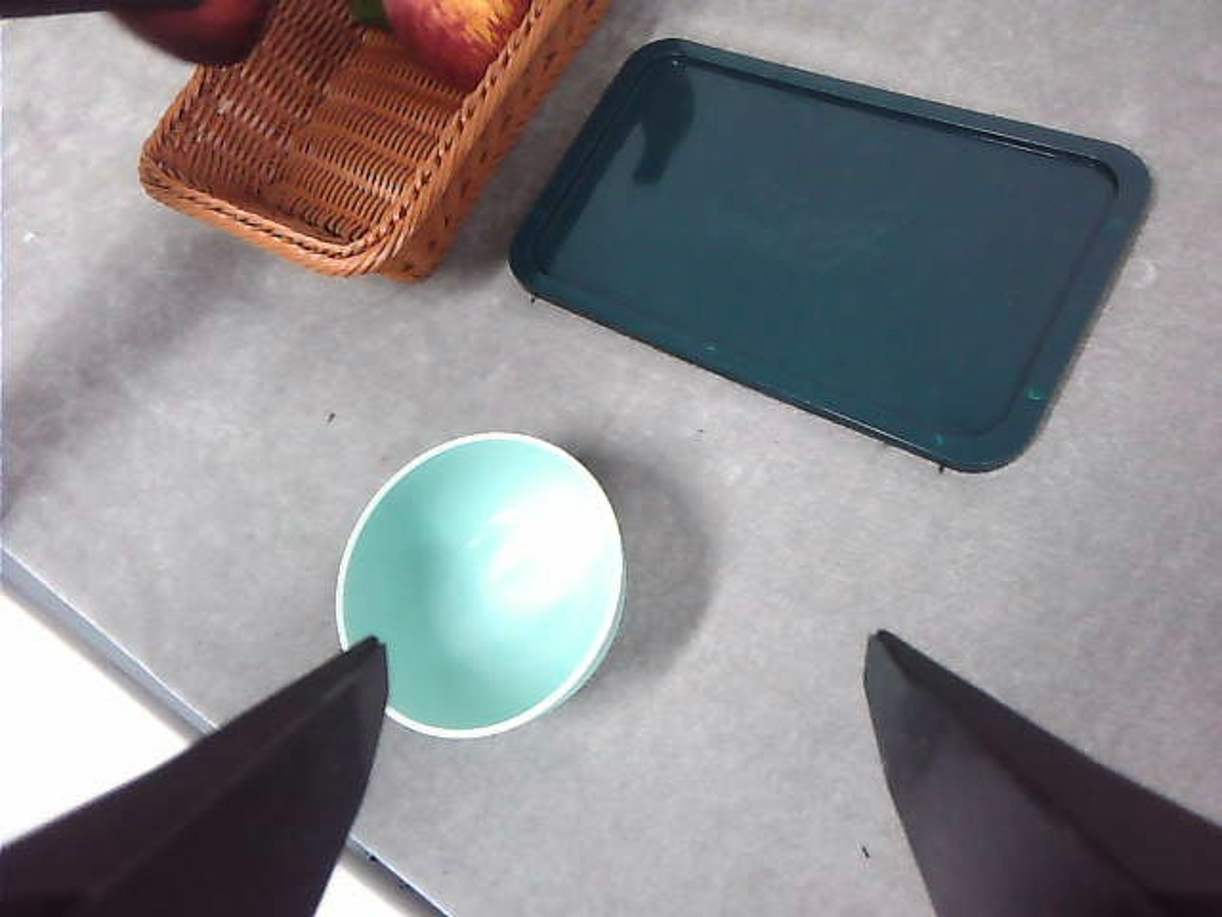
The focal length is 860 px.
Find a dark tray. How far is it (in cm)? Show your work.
Position in the image: (831, 247)
Edge pixels: (584, 124), (1090, 330)
Apparent size = √((1090 − 584)² + (330 − 124)²) = 546 px
Real size ≈ 27.1 cm
Depth = focal length × real size ÷ apparent size = 860 × 27.1 ÷ 546 = 42.7 cm
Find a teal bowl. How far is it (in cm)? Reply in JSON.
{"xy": [482, 583], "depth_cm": 39.1}
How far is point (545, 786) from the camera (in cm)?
35.5
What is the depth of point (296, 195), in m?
0.502
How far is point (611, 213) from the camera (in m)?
0.444
